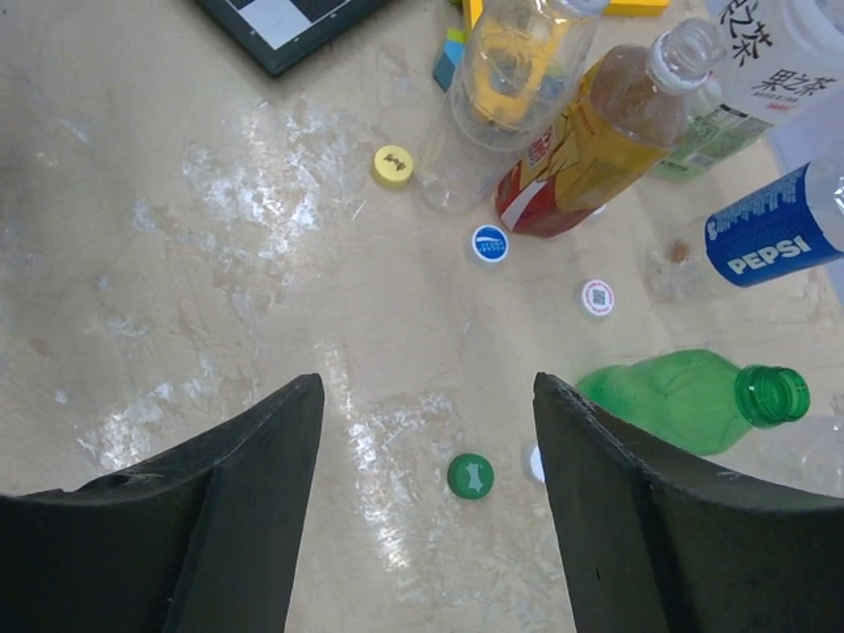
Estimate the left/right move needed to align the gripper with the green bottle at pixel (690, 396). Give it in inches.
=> That's 5.6 in to the right.
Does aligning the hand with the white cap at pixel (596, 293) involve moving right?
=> Yes.
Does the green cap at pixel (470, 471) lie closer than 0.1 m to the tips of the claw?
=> No.
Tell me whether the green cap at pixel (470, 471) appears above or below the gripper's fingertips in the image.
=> The green cap at pixel (470, 471) appears below the gripper's fingertips in the image.
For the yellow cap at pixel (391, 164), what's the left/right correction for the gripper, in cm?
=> Roughly 2.9 cm to the left for the yellow cap at pixel (391, 164).
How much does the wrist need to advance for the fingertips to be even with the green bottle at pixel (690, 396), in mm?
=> Estimated 69 mm.
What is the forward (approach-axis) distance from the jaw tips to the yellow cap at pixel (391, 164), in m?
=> That'd be 0.245 m.
